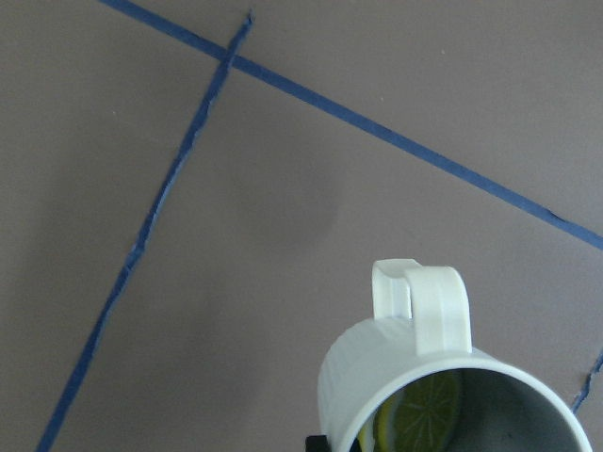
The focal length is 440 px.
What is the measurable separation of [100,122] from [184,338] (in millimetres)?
177

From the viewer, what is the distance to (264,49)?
0.332m

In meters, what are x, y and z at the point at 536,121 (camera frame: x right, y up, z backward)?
(0.192, 0.088, -0.358)

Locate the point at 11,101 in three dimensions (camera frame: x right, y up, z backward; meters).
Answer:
(-0.212, 0.093, -0.319)

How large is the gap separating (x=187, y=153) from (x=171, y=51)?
76mm

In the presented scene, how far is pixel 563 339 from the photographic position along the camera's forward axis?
0.380 meters

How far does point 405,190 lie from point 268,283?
13.3 centimetres

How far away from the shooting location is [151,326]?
345mm

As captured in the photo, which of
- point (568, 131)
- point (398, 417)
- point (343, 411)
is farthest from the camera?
point (568, 131)

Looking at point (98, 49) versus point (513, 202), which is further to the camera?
point (513, 202)

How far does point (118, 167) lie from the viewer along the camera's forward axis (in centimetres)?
33.0

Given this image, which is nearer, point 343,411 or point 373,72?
point 343,411

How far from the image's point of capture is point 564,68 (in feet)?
1.165

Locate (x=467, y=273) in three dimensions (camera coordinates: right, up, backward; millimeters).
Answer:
(138, -38, -366)

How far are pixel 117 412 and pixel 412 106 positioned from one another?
33.8 cm

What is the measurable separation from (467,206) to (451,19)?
0.487ft

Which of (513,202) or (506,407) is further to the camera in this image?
(513,202)

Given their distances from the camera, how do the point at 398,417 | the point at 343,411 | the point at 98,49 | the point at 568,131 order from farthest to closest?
the point at 568,131 → the point at 98,49 → the point at 398,417 → the point at 343,411

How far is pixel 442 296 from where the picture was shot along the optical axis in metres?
0.146

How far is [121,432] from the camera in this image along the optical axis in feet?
1.152

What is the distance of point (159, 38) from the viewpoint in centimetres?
32.4

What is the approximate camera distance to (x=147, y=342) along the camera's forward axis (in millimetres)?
346

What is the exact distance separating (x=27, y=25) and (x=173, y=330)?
25.0 cm
